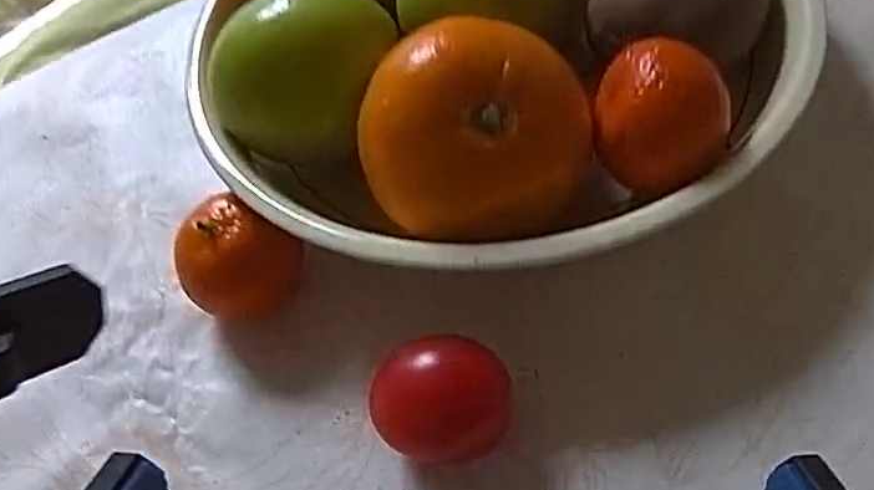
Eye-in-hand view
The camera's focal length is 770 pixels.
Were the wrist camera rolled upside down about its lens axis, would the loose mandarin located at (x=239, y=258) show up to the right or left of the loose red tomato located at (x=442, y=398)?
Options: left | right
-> right
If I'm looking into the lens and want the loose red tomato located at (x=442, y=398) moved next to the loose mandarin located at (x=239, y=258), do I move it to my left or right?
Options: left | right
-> right
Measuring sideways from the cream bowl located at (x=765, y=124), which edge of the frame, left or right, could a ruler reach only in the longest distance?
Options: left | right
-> left
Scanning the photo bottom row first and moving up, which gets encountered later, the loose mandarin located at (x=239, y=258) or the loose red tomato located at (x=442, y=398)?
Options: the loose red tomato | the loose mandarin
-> the loose mandarin
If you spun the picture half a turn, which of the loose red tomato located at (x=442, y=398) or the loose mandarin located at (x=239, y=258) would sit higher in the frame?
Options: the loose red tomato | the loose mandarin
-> the loose red tomato
